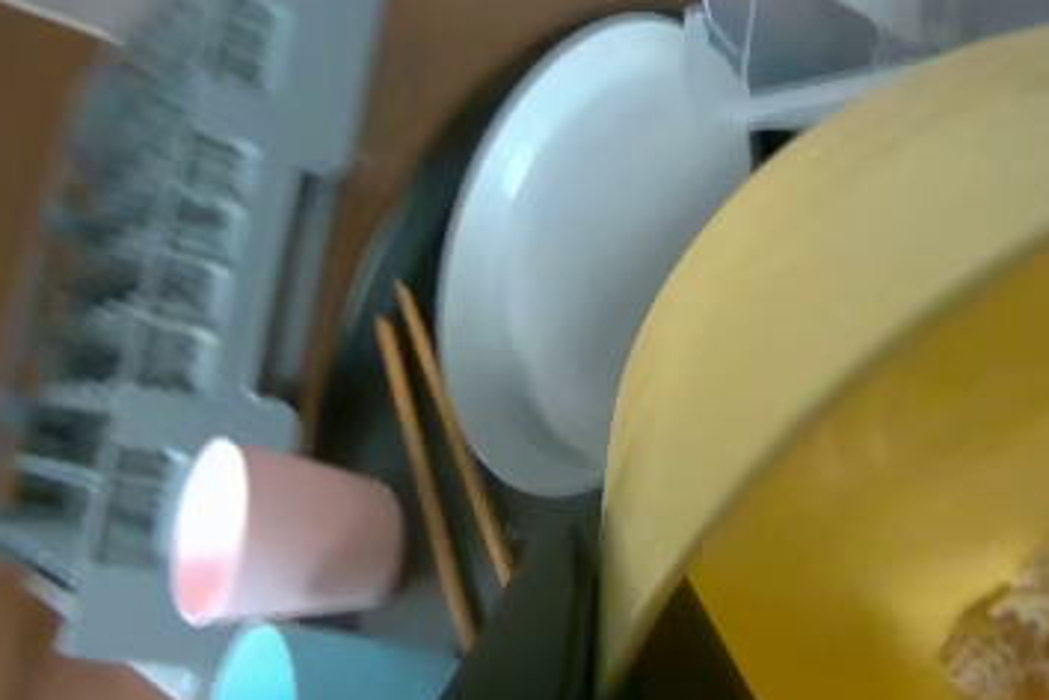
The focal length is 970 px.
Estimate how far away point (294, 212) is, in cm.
61.4
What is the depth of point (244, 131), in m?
0.596
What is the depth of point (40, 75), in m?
1.059
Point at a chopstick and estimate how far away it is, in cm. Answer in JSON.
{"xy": [407, 298], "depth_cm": 50.9}
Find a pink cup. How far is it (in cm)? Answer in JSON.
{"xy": [288, 526], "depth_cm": 40.9}
